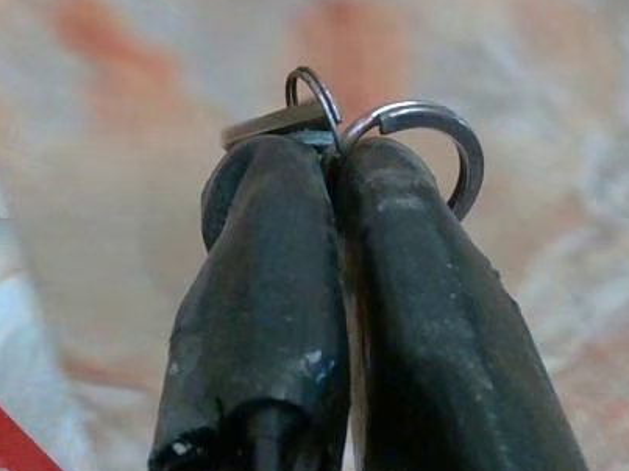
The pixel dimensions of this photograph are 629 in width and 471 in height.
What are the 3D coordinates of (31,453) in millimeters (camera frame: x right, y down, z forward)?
(-312, 239, 696)

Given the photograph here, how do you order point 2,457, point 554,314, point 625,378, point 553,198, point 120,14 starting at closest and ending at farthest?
point 120,14
point 553,198
point 554,314
point 625,378
point 2,457

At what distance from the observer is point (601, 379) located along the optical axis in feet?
1.002

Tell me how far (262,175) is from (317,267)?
18 millimetres

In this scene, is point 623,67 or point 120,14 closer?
point 120,14

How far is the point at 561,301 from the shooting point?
0.853 ft

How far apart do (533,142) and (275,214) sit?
0.516 ft

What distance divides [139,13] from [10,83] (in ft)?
0.131

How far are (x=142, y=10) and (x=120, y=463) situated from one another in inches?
8.49

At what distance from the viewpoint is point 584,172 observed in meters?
0.214

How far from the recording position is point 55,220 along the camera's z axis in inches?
7.45

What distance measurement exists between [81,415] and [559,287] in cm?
20.0

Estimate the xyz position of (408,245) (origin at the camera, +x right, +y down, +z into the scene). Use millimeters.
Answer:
(10, 1, 66)

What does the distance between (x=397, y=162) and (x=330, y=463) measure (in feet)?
0.127

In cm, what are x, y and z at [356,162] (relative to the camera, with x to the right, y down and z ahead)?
(0.6, -1.0, 8.7)

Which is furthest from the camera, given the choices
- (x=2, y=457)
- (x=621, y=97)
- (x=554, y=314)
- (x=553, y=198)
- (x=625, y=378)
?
(x=2, y=457)

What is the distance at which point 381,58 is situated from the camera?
0.173m

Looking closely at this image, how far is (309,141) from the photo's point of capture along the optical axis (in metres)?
0.119

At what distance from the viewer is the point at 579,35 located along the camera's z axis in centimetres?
17.8

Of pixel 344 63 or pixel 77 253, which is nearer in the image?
pixel 344 63

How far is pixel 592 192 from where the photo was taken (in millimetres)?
221

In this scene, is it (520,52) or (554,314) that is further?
(554,314)

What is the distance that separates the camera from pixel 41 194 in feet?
0.597
